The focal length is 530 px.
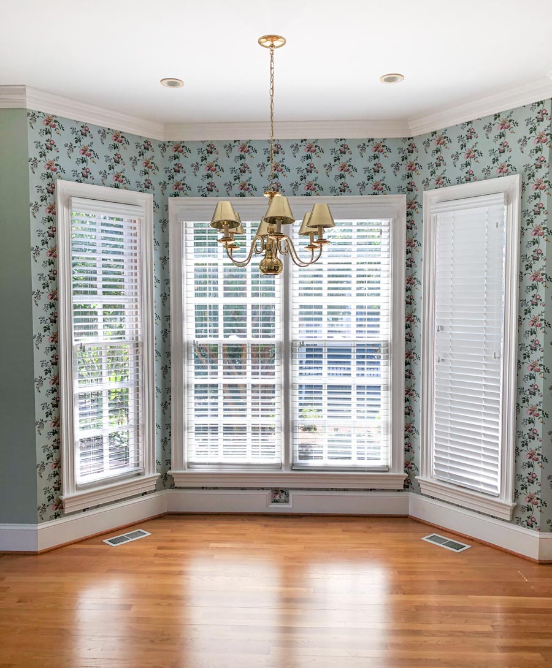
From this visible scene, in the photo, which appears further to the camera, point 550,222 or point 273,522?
point 273,522

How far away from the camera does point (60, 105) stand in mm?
3557

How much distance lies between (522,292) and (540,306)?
14cm

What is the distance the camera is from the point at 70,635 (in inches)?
104

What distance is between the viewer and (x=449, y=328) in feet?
12.7

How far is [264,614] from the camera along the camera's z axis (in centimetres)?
281

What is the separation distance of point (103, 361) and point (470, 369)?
264 centimetres

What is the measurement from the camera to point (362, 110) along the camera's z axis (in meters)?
3.81

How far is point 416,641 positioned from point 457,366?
1.89 meters

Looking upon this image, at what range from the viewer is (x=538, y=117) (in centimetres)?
337

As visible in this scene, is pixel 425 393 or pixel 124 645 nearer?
pixel 124 645

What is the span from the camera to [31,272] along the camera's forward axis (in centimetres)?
349

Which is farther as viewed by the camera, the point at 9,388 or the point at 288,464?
the point at 288,464

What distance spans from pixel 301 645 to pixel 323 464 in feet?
5.59

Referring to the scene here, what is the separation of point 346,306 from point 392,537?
1.74 m

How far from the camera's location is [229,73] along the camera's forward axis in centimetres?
317

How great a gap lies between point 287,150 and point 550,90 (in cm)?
182

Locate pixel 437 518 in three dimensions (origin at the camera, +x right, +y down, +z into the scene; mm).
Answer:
(1216, 1392, 3988)

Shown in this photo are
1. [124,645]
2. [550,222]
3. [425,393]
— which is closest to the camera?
[124,645]

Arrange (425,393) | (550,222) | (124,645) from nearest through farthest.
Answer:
1. (124,645)
2. (550,222)
3. (425,393)

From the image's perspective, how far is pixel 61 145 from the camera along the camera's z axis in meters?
3.61

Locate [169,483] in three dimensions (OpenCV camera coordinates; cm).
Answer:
(-86, 121, 428)

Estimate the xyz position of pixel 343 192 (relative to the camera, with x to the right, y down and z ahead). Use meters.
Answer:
(0.53, -1.10, 4.11)
